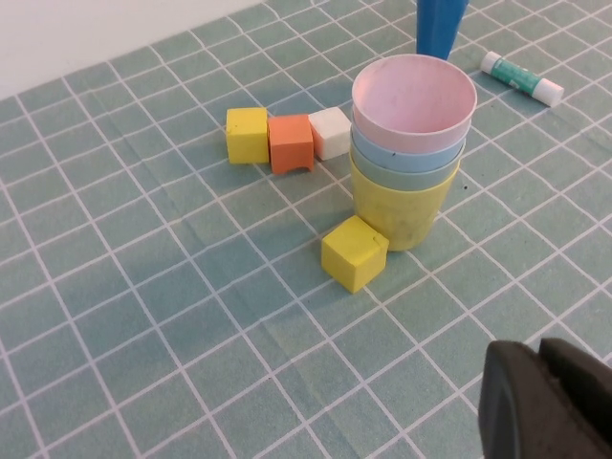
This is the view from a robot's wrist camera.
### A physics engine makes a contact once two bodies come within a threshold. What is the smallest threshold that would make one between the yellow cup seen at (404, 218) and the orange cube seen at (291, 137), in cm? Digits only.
8

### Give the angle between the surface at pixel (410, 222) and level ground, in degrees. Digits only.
79

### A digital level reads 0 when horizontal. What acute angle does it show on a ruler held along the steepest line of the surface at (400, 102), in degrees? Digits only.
75

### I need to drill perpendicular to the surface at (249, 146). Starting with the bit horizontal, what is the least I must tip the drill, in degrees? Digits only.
0

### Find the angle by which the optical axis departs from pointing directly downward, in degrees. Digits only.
40

